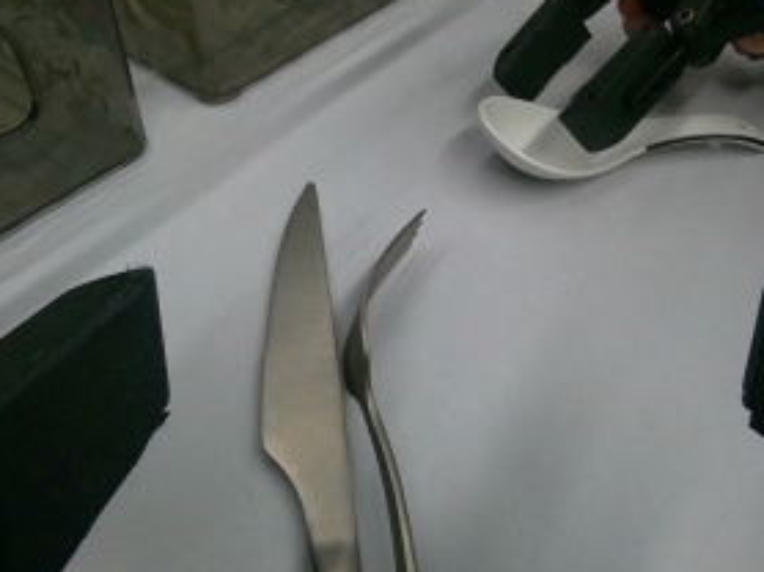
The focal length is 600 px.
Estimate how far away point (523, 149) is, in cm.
21.3
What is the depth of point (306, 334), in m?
0.170
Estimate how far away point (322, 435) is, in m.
0.150
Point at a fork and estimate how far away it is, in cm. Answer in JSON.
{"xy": [358, 383], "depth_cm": 15.9}
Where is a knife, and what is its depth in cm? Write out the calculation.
Position in the image: (306, 444)
Endpoints: (266, 388), (339, 381)
Span in the image = √((339 - 266)² + (388 - 381)²) = 73 px
Real span ≈ 1.9 cm
Depth = focal length · real span / span in the image = 600 · 1.9 / 73 = 15.6 cm
